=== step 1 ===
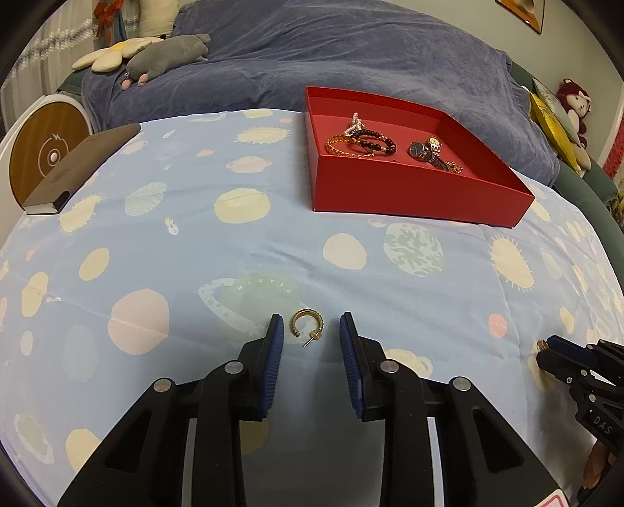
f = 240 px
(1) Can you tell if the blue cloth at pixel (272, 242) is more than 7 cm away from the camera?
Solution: yes
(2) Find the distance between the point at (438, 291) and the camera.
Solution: 15.0 cm or so.
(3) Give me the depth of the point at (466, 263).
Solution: Somewhere near 16.8 cm.
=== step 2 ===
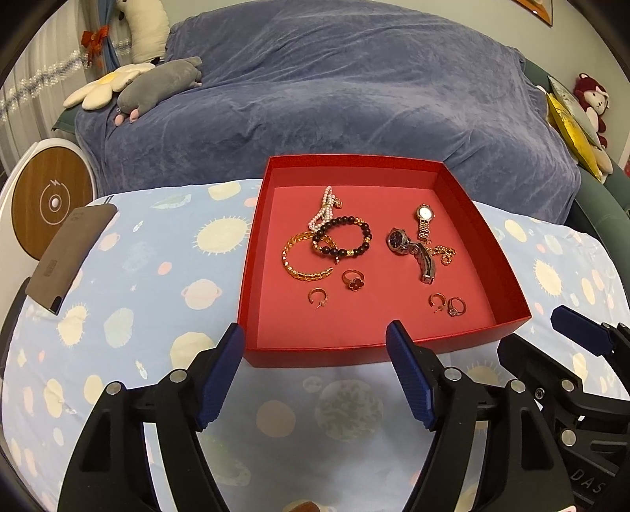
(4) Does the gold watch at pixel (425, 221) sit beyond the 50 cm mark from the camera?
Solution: no
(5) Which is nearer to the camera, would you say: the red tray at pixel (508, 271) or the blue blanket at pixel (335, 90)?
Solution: The closer one is the red tray.
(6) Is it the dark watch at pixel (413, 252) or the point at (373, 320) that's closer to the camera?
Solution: The point at (373, 320) is closest.
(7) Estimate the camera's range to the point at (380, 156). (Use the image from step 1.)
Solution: 25.6 cm or so.
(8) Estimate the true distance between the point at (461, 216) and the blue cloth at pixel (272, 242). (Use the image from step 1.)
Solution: It's about 17.2 cm.
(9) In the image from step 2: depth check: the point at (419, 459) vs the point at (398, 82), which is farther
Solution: The point at (398, 82) lies farther out.
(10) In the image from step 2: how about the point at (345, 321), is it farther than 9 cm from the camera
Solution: yes
